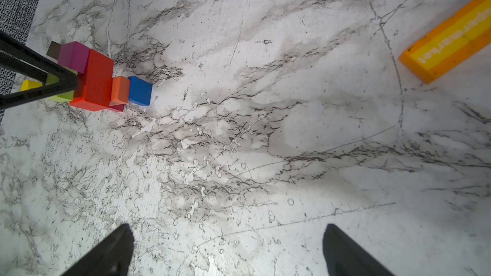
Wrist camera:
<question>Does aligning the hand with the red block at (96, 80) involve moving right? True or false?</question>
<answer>False</answer>
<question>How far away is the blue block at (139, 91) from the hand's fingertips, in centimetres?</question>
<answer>22.2 centimetres</answer>
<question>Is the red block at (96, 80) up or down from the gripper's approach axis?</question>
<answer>Up</answer>
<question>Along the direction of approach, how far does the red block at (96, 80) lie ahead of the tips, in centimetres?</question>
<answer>16.4 centimetres</answer>
